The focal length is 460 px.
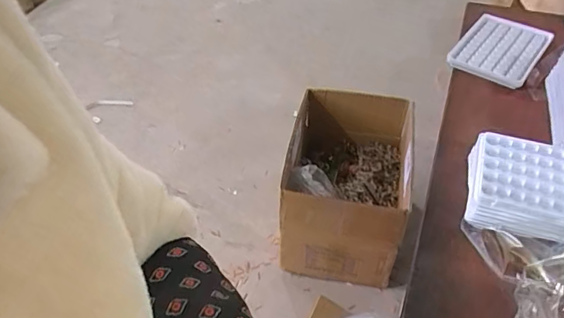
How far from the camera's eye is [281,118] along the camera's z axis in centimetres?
165.5

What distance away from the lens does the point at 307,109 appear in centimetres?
129.2

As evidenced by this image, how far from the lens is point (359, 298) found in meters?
1.157

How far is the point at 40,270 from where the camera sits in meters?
0.196

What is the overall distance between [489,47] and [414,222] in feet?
2.358

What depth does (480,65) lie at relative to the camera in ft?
1.920

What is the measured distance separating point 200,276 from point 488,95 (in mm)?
415

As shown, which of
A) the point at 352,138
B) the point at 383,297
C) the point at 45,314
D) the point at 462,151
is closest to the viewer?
the point at 45,314

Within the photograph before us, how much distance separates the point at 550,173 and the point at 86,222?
0.399 m

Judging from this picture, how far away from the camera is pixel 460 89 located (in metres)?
0.563

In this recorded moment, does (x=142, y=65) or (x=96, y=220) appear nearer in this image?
(x=96, y=220)

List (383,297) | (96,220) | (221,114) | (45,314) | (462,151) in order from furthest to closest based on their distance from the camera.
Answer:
(221,114)
(383,297)
(462,151)
(96,220)
(45,314)

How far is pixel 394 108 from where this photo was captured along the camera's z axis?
1221mm

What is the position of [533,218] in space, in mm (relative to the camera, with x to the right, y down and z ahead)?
(216, 51, 396)

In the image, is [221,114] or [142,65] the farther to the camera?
[142,65]

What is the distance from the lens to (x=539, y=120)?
50.2 centimetres

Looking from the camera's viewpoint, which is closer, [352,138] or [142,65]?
[352,138]

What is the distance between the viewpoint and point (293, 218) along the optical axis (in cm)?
102.8

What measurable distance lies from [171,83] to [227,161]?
0.463m

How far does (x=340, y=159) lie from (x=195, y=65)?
77.1 cm

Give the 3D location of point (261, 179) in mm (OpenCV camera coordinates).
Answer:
(-62, 64, 1425)

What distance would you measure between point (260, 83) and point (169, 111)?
34.6 centimetres

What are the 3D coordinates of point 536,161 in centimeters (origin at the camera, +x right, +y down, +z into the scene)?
(24.1, 0.2, 43.7)
